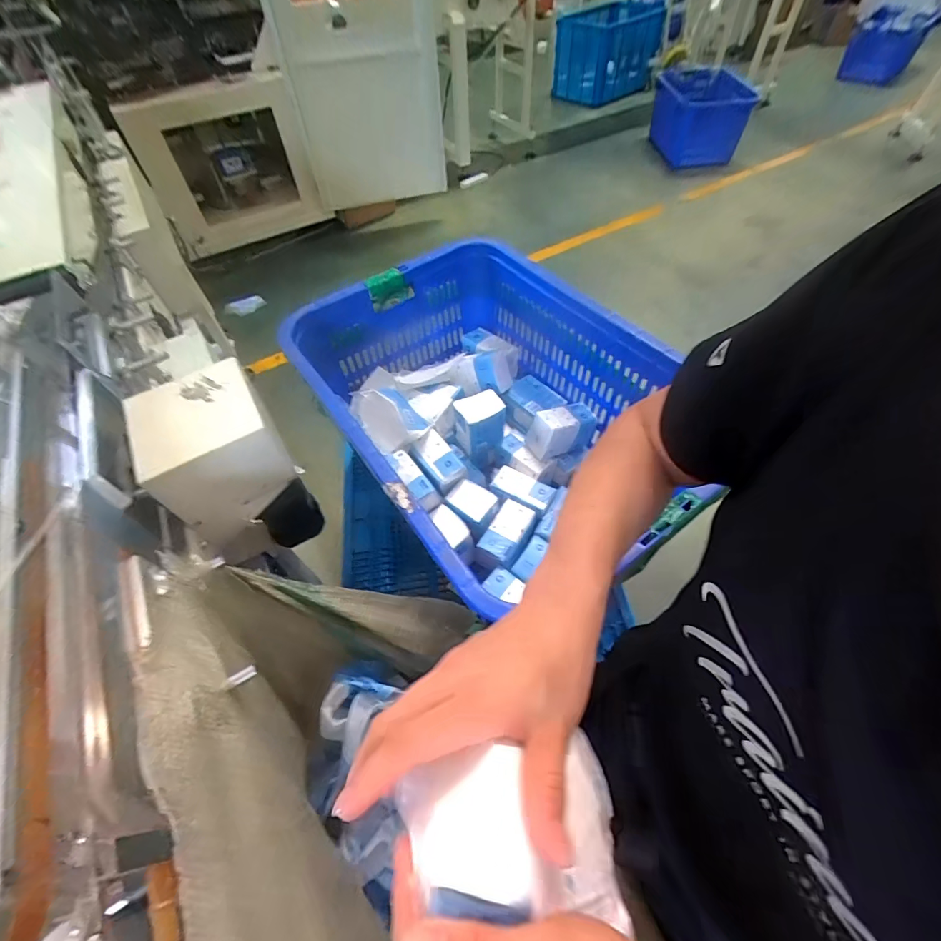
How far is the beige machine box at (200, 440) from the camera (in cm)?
62.3
